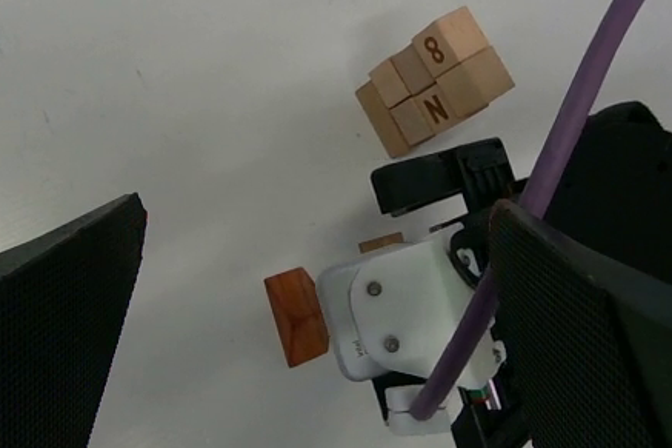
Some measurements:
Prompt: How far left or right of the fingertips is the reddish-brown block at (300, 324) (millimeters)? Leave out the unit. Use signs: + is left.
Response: 18

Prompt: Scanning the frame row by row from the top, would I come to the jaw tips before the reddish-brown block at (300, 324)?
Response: yes

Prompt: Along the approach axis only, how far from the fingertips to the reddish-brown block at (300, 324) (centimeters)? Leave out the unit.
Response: 6.6

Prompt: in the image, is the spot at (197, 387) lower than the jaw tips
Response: yes

